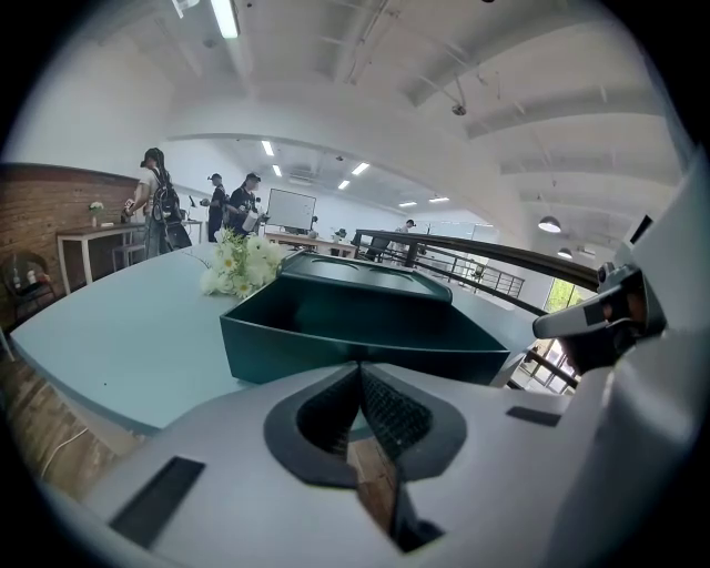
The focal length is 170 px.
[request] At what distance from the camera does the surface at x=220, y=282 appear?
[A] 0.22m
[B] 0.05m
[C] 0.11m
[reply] [A]
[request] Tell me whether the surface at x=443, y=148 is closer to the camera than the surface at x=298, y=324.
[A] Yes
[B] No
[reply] [B]
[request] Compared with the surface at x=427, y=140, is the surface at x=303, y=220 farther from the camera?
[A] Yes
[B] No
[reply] [A]
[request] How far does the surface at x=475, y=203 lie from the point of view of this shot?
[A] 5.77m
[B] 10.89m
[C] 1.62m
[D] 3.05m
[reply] [D]
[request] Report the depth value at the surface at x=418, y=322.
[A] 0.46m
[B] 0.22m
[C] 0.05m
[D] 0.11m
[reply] [B]
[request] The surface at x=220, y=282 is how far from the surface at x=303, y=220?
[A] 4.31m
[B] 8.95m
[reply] [A]
